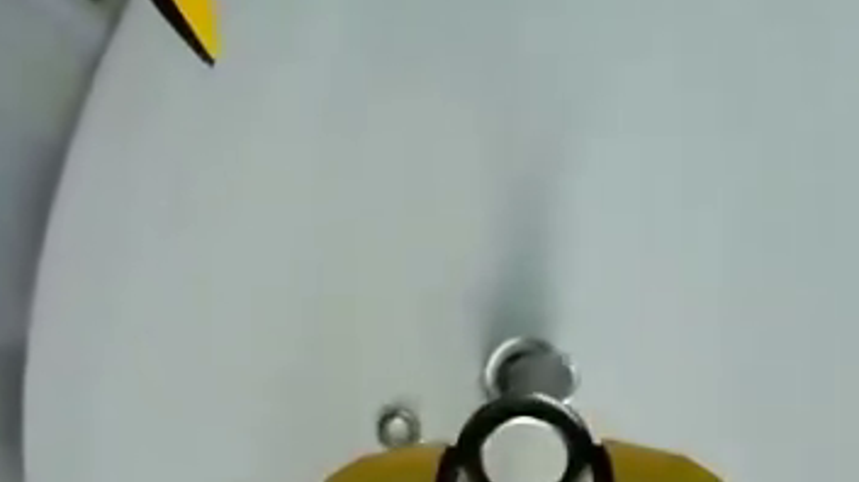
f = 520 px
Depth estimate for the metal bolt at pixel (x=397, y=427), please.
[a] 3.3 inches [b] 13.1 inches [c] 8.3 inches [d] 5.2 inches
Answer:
c
